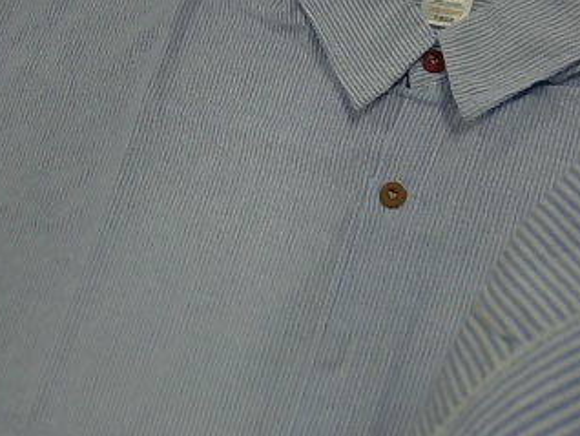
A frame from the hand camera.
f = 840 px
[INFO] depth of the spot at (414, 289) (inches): 16
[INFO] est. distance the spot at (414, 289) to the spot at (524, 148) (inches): 3
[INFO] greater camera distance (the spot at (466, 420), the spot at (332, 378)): spot at (332, 378)
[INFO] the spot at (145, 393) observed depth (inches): 17
